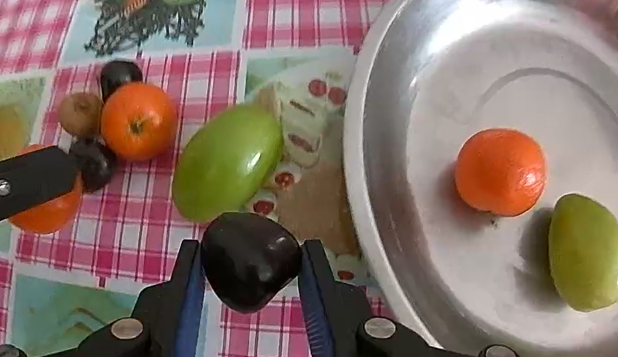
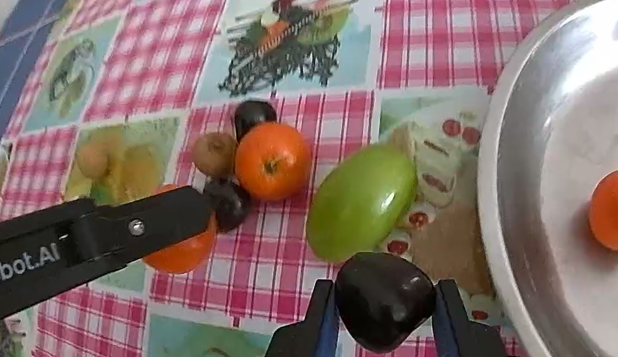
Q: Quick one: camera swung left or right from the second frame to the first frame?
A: Right
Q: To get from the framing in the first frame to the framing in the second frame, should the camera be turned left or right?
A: Left
